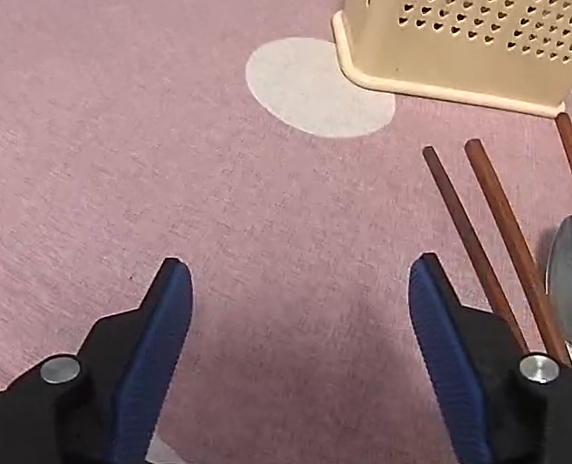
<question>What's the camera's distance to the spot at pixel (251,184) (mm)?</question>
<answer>194 millimetres</answer>
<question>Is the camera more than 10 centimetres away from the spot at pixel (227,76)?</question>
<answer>yes</answer>
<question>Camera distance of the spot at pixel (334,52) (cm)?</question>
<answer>25.0 centimetres</answer>
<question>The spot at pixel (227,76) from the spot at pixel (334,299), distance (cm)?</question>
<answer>11.1 centimetres</answer>
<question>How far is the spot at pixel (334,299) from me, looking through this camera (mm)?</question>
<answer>174 millimetres</answer>
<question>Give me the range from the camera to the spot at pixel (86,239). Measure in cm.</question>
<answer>16.6 centimetres</answer>
